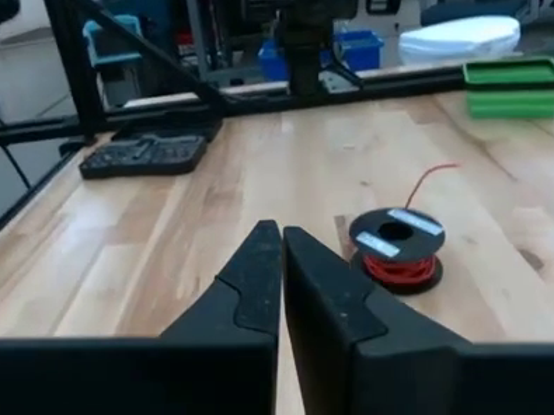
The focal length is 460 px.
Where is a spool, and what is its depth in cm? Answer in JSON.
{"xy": [397, 234], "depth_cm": 34.7}
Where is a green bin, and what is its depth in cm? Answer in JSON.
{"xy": [515, 86], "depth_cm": 55.0}
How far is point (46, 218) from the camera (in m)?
0.51
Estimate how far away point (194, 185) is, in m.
0.53
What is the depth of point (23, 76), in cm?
476.2
